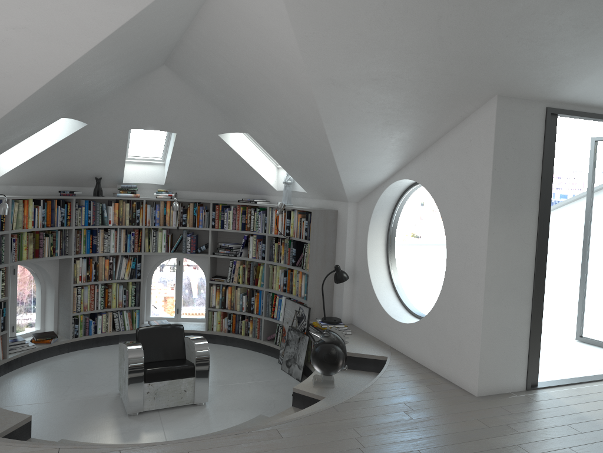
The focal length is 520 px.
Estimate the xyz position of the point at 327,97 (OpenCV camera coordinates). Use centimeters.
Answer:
(20, -85, 393)

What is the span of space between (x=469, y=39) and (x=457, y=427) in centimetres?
267

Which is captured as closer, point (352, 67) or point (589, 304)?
point (352, 67)

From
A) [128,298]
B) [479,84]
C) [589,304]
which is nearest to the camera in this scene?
[479,84]

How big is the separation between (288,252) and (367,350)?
1.98 m

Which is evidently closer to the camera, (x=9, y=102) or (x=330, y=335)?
(x=9, y=102)

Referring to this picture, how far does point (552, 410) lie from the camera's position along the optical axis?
4.09 meters

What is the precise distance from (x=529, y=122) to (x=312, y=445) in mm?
3024

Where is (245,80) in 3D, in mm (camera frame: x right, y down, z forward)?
(-484, -1120, 4493)

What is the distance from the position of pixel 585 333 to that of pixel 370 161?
23046 millimetres

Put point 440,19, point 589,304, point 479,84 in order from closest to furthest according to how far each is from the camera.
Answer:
point 440,19, point 479,84, point 589,304

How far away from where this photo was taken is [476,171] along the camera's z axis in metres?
4.35

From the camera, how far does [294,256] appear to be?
6.82 m

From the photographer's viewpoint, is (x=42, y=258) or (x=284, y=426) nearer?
(x=284, y=426)

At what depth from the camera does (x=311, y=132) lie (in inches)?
185

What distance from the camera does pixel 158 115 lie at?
6271 millimetres

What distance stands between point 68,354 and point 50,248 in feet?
4.63

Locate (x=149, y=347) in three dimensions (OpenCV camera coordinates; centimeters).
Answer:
(-164, 147, 563)

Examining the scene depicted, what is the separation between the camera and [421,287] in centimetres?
2261

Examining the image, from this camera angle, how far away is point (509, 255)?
4.31 m

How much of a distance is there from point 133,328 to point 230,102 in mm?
3844

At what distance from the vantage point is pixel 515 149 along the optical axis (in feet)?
14.0

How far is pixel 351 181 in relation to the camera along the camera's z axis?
562 cm
